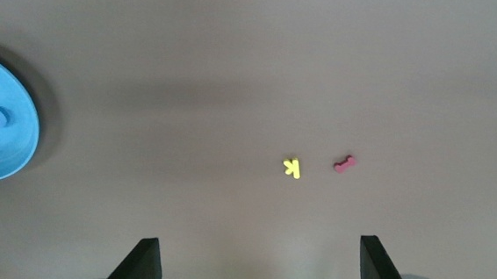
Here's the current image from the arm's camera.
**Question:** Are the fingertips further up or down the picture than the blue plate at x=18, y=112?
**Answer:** down

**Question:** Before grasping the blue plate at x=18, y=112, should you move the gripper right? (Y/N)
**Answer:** N

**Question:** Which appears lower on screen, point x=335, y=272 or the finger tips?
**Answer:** point x=335, y=272

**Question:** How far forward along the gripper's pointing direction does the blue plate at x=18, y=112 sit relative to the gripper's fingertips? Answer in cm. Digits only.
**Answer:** 29.2

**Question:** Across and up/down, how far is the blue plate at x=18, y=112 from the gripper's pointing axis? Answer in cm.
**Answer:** left 33.7 / up 3.5

